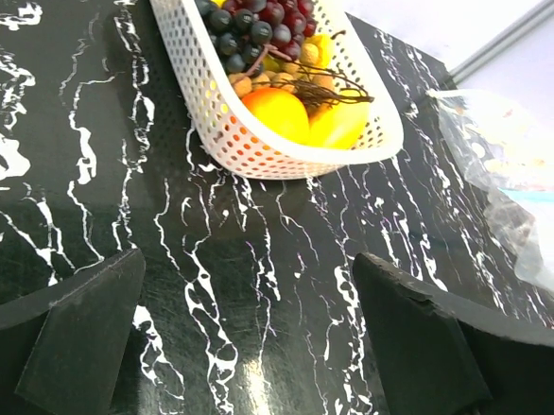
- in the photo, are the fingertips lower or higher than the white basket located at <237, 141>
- Lower
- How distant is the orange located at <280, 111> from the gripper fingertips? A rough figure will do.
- About 206 mm
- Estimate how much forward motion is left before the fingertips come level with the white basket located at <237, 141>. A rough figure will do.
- About 161 mm
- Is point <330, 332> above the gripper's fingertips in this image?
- No
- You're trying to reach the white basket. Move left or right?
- Left
